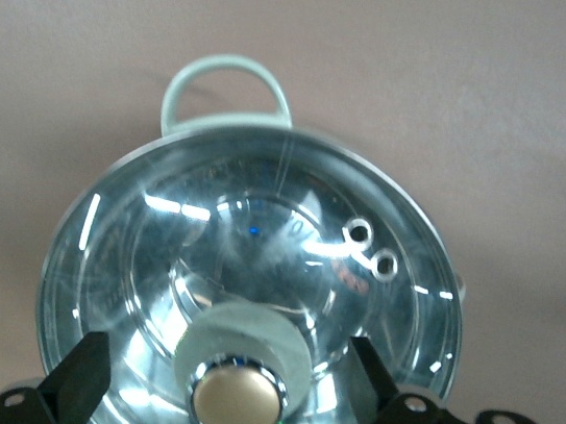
In the image, to point at the lid at (238,247), up or down for the end effector?

Up.

Distance the end effector must still advance to come level with the lid at (238,247)?

13.1 cm.

